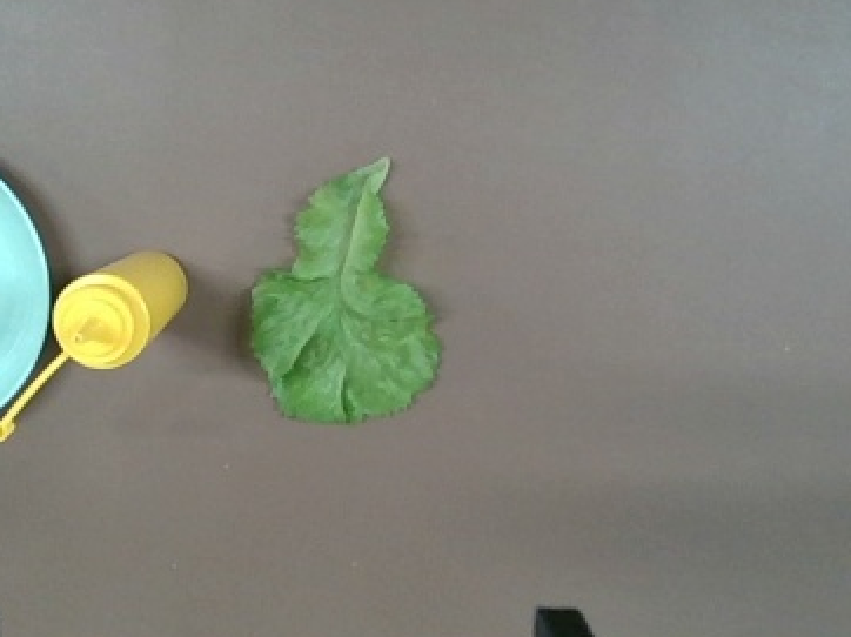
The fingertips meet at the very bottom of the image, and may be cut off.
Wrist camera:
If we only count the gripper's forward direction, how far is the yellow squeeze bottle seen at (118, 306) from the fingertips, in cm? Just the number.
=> 27.6
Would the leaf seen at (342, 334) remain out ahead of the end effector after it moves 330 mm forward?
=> Yes
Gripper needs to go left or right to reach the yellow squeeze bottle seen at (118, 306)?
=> left
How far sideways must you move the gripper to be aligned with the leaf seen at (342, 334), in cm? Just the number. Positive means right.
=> +1.9
